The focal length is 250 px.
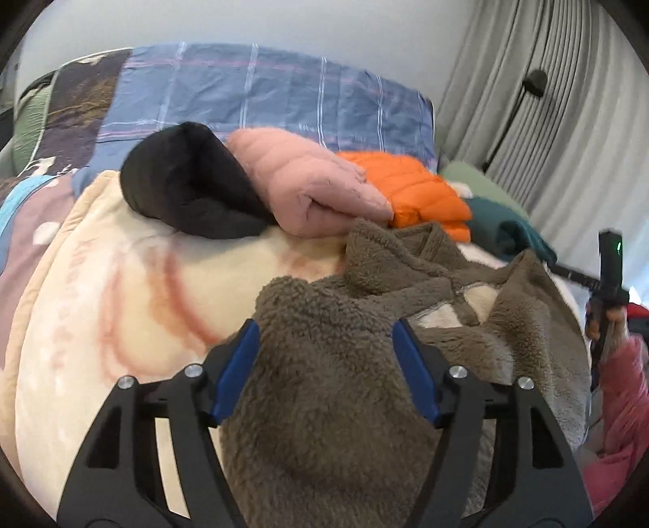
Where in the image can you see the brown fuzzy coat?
(325,406)

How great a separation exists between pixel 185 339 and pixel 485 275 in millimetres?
368

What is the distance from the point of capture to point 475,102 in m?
1.098

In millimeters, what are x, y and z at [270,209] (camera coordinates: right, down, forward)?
(-71, -64, 312)

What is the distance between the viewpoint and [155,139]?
0.220 meters

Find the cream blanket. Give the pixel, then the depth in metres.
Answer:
(122, 284), 0.199 metres

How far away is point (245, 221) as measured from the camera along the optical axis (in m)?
0.288

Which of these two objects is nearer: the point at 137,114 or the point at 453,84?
the point at 137,114

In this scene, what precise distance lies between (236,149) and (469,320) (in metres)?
0.426

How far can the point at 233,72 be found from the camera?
700 mm

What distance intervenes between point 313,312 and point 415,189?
1.214ft

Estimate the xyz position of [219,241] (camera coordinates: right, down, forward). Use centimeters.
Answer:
(-12.8, -2.1, 28.1)

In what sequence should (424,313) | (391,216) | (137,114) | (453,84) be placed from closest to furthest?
(424,313), (391,216), (137,114), (453,84)

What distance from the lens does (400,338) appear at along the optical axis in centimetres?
10.2

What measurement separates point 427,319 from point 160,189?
1.033 feet

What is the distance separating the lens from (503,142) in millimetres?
1004

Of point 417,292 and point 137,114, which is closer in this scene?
point 417,292

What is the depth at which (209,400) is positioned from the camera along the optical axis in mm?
62

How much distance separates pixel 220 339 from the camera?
190mm
